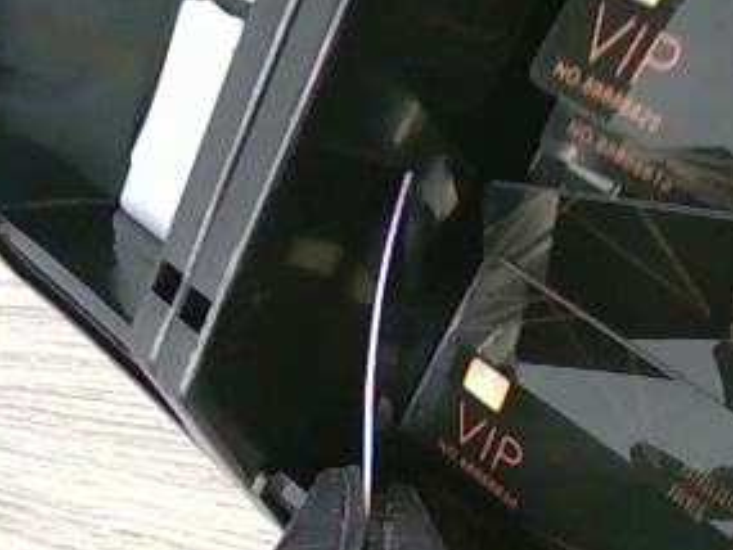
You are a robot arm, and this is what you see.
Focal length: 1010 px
which is nearer, the spot at column 104, row 296 or the spot at column 276, row 134
Answer:
The spot at column 276, row 134.
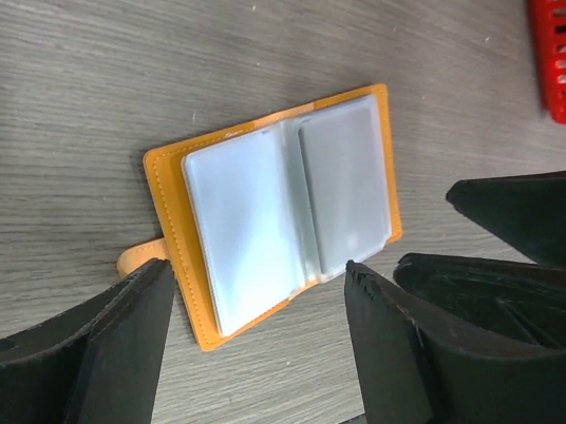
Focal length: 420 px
which is nearer, the spot at column 197, row 384 or the spot at column 521, row 11
Answer:
The spot at column 197, row 384.
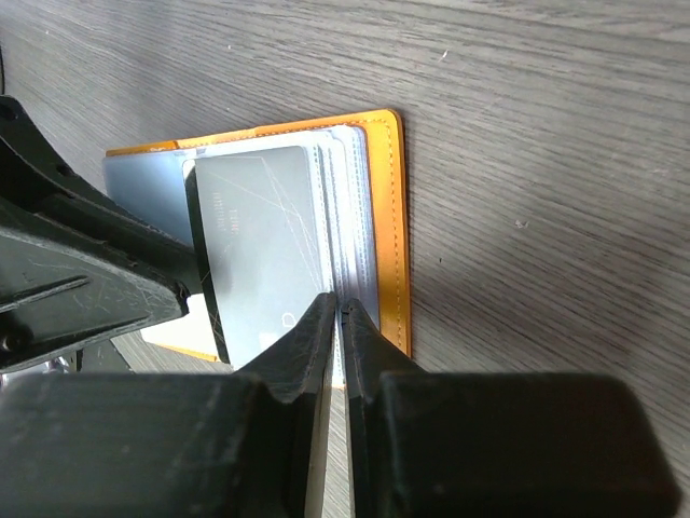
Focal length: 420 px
which is nearer, the spot at column 449, row 70 or the spot at column 624, row 240
Answer:
The spot at column 624, row 240.
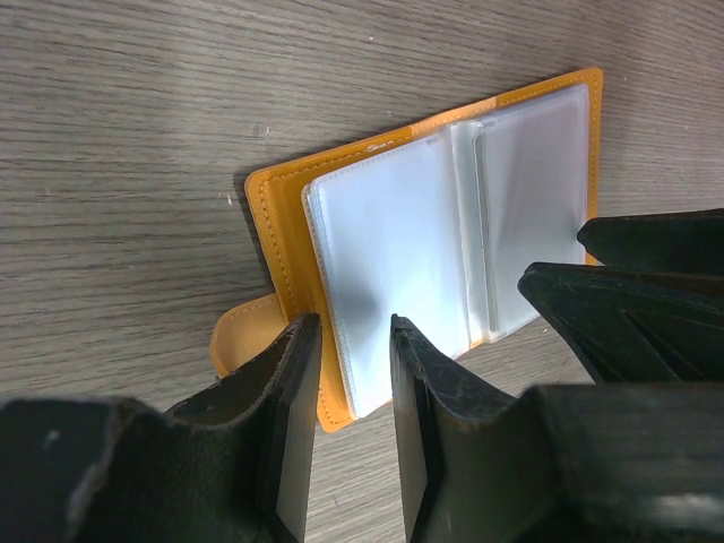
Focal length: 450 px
which is nearer, the spot at column 493, row 91 or the spot at column 406, row 336
Answer:
The spot at column 406, row 336.
